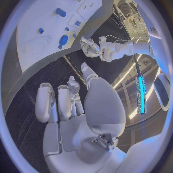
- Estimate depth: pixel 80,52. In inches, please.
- 40 inches
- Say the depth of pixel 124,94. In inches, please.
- 87 inches
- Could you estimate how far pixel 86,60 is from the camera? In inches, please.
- 42 inches
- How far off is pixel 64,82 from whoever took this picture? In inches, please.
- 33 inches
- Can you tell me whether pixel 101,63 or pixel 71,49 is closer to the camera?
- Pixel 71,49
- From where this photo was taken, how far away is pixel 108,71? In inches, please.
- 46 inches
